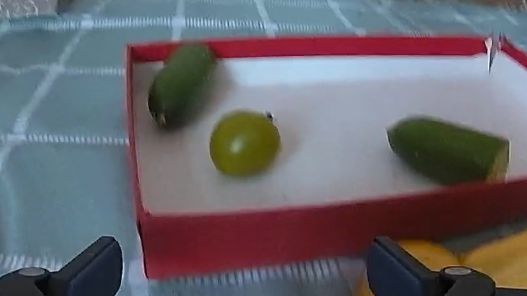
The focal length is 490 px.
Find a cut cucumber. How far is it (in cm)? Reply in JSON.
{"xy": [449, 150], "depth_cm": 24.1}
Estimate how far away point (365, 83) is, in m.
0.367
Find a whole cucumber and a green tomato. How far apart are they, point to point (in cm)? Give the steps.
Whole cucumber: at (184, 84), depth: about 29.0 cm
Green tomato: at (245, 145), depth: about 23.6 cm
Gap in the image plane: about 5.0 cm
Depth gap = 29.0 - 23.6 = 5.4 cm
Straight-line distance = sqrt(gap in the image plane^2 + depth gap^2) = sqrt(5.0^2 + 5.4^2) = 7.4 cm
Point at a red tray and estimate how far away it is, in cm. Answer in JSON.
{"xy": [383, 216], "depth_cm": 19.3}
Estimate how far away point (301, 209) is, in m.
0.181
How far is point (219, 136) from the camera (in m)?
0.240
